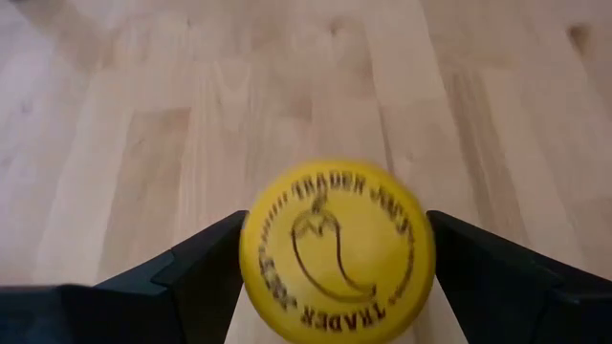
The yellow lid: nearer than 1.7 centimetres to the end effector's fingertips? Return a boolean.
False
